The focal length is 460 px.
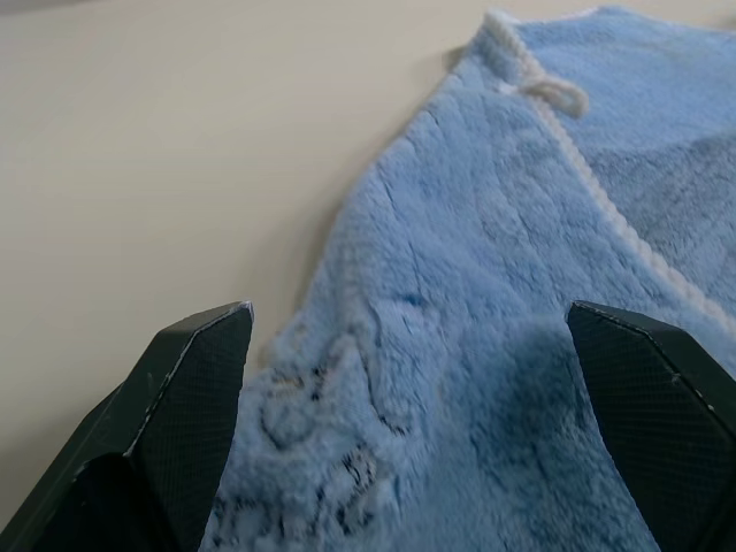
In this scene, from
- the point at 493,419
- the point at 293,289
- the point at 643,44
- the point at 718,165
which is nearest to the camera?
the point at 493,419

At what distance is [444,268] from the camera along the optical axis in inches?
4.74

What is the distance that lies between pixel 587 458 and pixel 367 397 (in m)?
0.05

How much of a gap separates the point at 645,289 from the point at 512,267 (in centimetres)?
3.7

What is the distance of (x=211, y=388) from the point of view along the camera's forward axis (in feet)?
0.25

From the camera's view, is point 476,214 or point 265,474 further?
point 476,214

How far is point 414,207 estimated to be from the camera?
0.14 metres

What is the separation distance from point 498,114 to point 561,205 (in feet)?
0.19

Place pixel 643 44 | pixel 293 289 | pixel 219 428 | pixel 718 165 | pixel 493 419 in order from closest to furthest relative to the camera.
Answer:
pixel 219 428 < pixel 493 419 < pixel 293 289 < pixel 718 165 < pixel 643 44

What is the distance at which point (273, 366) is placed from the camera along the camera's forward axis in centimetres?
9.6

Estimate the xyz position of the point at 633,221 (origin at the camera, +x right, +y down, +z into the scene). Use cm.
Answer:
(8.6, -1.8, 14.5)

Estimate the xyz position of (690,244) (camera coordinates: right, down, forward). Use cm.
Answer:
(10.1, -1.0, 13.9)

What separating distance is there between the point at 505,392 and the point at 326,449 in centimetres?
4.2

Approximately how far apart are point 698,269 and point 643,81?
5.79 inches

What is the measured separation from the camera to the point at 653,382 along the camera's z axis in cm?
7.1

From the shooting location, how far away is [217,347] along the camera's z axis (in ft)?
0.26

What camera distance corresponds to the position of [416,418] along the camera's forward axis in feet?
0.29

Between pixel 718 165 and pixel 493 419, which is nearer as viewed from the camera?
pixel 493 419

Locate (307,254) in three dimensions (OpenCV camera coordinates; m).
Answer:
(-0.017, -0.007, 0.133)

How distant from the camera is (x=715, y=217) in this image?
0.15 m

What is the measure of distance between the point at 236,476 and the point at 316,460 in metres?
0.01

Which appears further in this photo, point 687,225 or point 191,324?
point 687,225

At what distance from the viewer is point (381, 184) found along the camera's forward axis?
0.14 m
